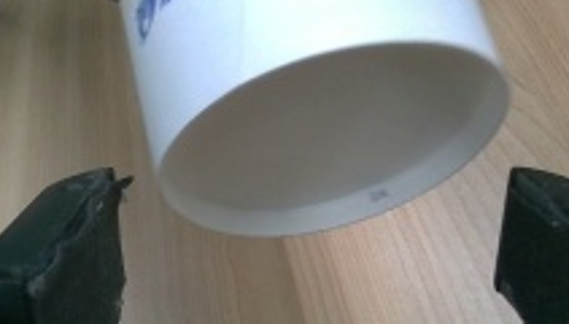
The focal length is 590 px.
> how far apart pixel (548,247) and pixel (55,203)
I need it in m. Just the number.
0.070
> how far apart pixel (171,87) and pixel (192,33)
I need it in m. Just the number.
0.008
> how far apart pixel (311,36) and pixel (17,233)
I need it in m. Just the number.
0.045
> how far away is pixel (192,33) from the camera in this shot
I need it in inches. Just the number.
3.2
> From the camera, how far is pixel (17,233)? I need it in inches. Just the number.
2.9
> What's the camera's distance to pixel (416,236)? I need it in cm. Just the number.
22.4
